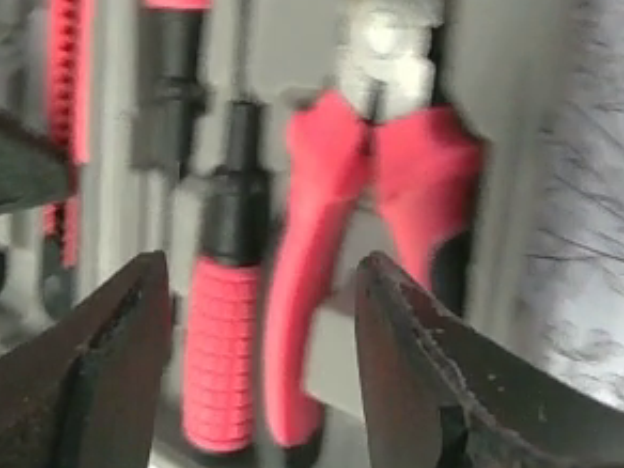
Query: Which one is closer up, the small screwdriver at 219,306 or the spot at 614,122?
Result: the spot at 614,122
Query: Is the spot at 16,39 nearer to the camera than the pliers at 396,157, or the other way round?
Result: the pliers at 396,157
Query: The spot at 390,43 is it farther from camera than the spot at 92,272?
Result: no
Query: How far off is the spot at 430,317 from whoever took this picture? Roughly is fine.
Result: 109mm
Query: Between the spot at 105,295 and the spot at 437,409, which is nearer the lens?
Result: the spot at 437,409
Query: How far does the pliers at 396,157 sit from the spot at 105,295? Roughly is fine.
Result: 82mm
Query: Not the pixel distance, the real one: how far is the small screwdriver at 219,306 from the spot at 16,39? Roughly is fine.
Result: 126mm
